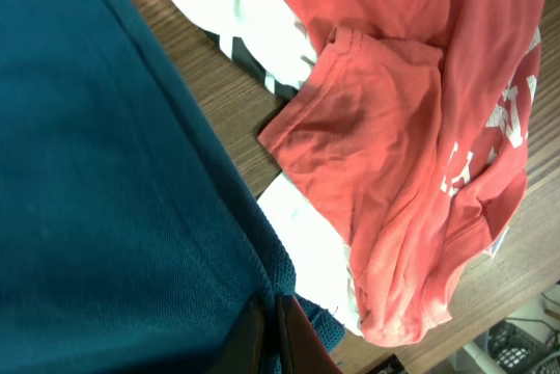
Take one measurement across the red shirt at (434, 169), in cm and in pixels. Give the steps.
Real size ≈ 19.2 cm
Edge pixels: (272, 153), (526, 179)
Size in pixels = √((526 − 272)² + (179 − 153)²) = 255 px
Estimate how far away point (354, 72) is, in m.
0.187
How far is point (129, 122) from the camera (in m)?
0.166
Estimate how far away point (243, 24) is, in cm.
18.2
